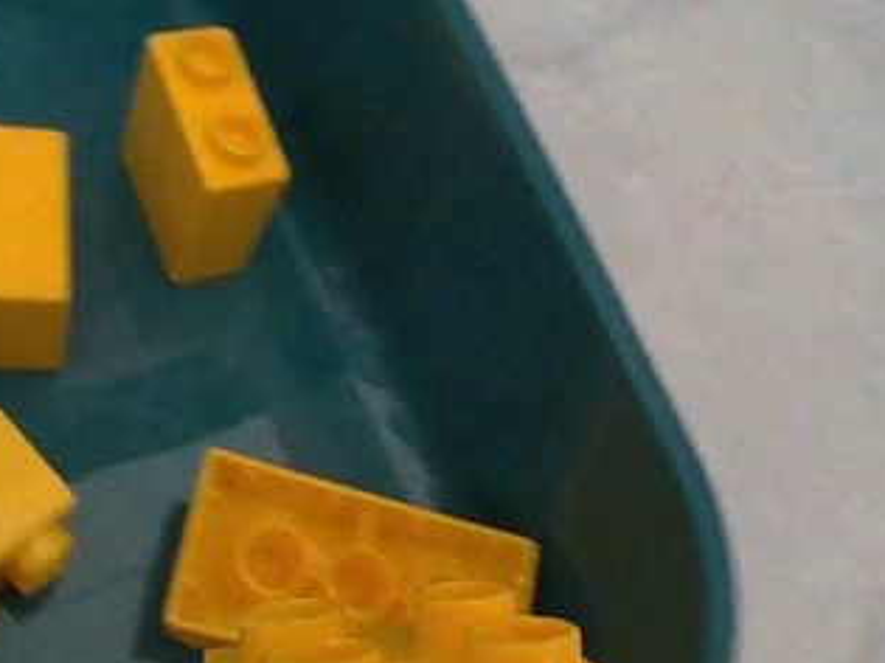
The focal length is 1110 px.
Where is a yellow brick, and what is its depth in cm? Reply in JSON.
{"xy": [206, 164], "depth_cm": 19.0}
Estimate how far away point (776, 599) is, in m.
0.259
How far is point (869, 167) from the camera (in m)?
0.317
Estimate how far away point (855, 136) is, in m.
0.319
